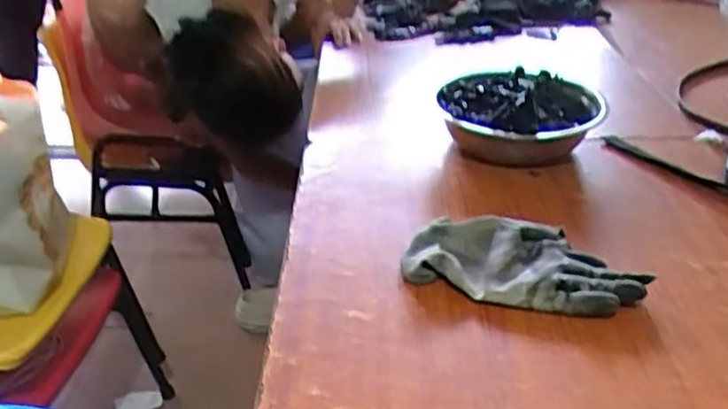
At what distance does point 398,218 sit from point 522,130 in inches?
6.81

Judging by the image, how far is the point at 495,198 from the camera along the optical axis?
2.508ft

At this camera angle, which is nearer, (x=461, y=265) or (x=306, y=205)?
(x=461, y=265)

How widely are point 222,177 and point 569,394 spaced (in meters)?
1.007

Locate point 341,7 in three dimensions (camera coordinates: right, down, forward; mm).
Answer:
(-43, -375, 1315)

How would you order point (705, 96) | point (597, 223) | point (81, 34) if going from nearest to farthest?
point (597, 223) → point (705, 96) → point (81, 34)

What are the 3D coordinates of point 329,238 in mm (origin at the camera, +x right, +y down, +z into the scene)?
(-34, 33, 675)

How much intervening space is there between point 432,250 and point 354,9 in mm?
916

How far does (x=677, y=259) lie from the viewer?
642 millimetres

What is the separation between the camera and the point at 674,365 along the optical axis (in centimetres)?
53.0

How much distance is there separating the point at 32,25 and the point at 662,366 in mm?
2181

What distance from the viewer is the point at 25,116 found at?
90.1 cm

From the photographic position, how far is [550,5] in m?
1.508

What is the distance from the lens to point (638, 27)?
1.333 m

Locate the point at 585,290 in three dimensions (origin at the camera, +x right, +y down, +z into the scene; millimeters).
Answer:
(186, 72, 579)

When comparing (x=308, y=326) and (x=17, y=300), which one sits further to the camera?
(x=17, y=300)

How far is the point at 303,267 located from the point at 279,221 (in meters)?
0.842

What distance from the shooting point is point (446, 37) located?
1374 mm

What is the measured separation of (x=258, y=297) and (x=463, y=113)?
79.0cm

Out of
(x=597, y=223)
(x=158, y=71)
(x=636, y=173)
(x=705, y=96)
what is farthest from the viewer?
(x=158, y=71)

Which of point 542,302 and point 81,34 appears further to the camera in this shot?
point 81,34

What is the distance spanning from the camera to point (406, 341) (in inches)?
21.88

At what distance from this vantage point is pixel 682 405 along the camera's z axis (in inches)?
19.44
